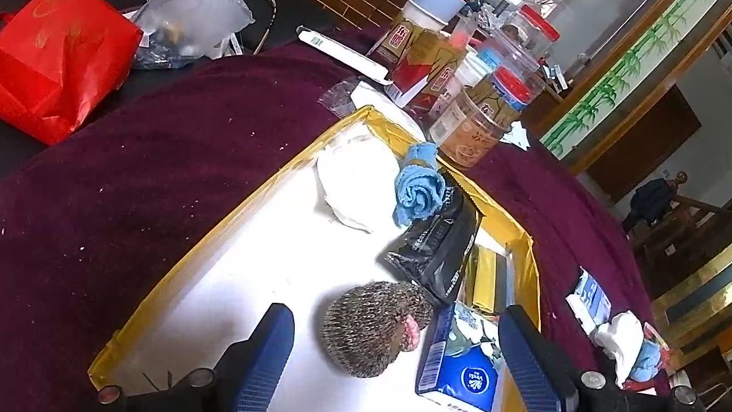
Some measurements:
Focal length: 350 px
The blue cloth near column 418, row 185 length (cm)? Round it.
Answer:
7
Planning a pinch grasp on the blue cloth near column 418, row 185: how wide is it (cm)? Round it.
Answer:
4
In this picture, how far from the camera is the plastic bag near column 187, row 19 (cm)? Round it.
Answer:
64
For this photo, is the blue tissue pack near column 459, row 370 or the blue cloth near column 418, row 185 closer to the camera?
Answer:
blue tissue pack
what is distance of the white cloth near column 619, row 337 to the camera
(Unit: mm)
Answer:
363
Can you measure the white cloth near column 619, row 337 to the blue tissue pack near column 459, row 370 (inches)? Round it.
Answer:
12
